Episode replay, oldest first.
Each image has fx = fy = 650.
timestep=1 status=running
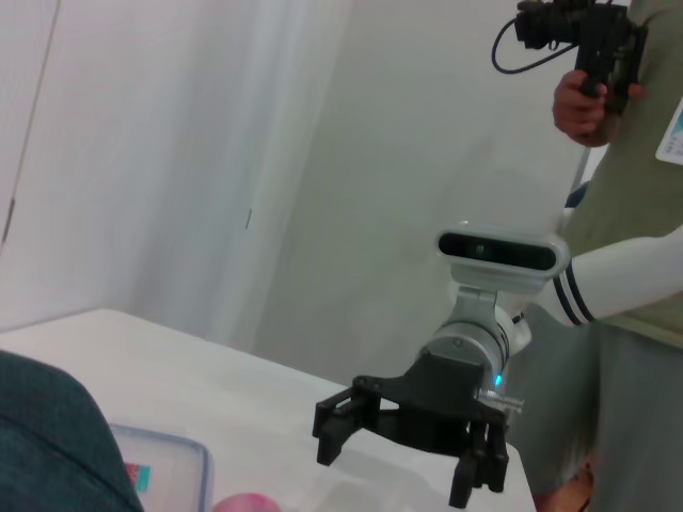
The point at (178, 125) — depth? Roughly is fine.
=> around 884 mm
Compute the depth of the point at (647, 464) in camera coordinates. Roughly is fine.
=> around 787 mm
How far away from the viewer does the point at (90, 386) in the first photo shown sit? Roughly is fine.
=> around 643 mm
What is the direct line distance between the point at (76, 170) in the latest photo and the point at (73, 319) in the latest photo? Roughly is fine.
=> around 208 mm
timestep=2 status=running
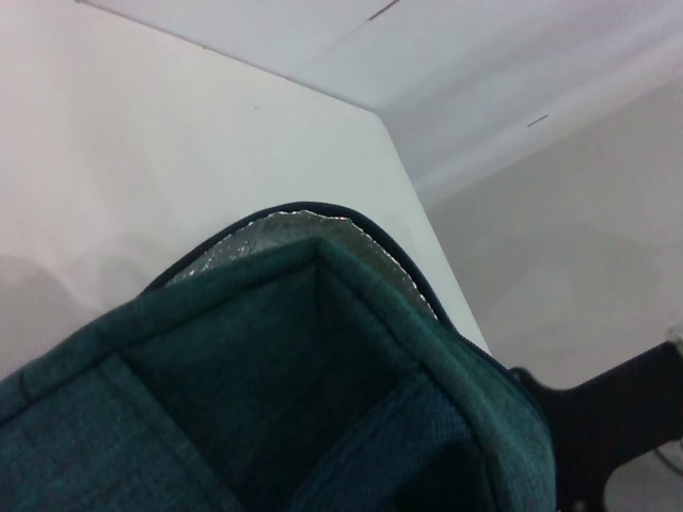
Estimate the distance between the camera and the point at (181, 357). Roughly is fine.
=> around 165 mm
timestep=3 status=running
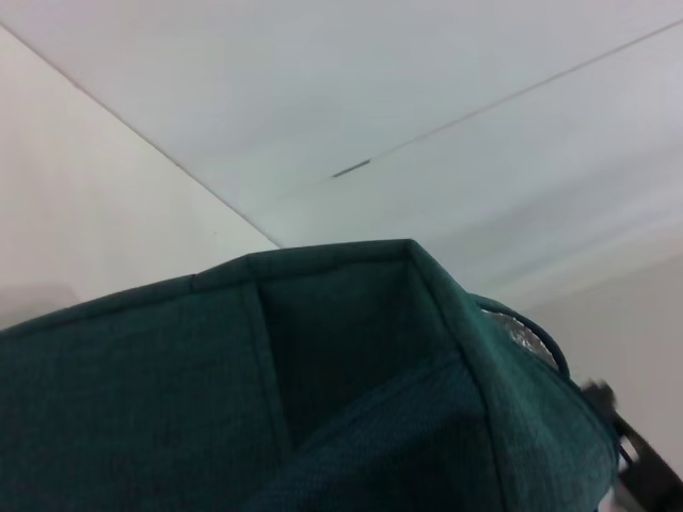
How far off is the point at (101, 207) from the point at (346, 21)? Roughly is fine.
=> around 214 mm
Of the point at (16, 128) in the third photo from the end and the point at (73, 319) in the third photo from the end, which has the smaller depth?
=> the point at (16, 128) in the third photo from the end
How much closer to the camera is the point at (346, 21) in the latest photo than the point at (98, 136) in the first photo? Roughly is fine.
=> 254 mm
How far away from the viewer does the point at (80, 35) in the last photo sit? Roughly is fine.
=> around 413 mm
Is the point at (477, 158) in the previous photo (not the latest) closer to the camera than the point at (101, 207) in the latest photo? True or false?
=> false
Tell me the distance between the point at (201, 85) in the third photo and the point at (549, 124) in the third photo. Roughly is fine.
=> around 385 mm
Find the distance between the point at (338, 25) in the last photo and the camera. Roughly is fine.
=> around 467 mm
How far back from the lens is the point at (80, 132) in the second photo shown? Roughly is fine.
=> around 389 mm
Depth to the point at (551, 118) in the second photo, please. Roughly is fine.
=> around 1212 mm
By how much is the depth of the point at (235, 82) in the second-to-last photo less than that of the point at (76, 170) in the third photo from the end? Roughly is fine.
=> 120 mm
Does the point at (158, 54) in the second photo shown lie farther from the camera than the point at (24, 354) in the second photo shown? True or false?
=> true
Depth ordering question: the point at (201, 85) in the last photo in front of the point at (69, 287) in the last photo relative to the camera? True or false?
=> false
